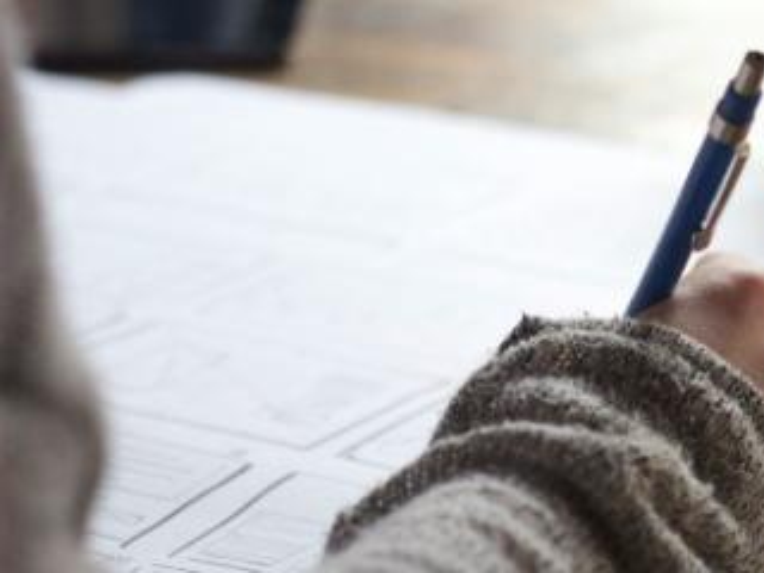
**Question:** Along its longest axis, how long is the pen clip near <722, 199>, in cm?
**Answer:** 3.3

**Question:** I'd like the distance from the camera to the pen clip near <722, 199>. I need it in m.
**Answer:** 0.915

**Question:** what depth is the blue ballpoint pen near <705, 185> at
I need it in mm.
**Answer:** 912

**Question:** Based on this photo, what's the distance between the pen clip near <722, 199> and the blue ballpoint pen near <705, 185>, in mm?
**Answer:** 7

